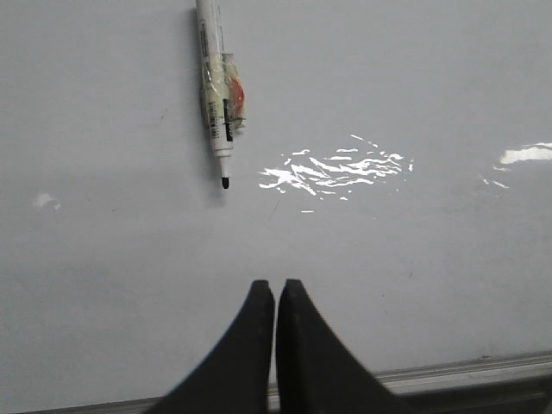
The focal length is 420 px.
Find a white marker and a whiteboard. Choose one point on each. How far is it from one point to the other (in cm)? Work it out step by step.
White marker: at (213, 75), depth ~ 27.3 cm
Whiteboard: at (392, 159), depth ~ 31.2 cm
Difference in the image plane ~ 13.5 cm
Depth difference = 31.2 - 27.3 = 3.9 cm
Distance = sqrt(difference in the image plane**2 + depth difference**2) = sqrt(13.5**2 + 3.9**2) = 14.1 cm
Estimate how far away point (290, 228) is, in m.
0.305
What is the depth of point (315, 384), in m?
0.069
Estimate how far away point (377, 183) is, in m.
0.311
